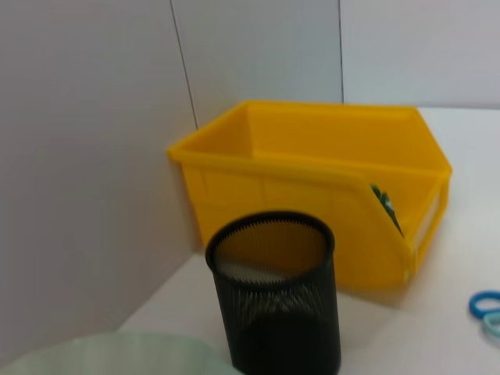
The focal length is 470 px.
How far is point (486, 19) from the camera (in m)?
0.66
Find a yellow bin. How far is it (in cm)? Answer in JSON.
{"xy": [311, 159], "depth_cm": 50.3}
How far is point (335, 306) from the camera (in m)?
0.31
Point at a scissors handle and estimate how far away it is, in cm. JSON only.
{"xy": [490, 294], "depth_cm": 37.2}
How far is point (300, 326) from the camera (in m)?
0.29
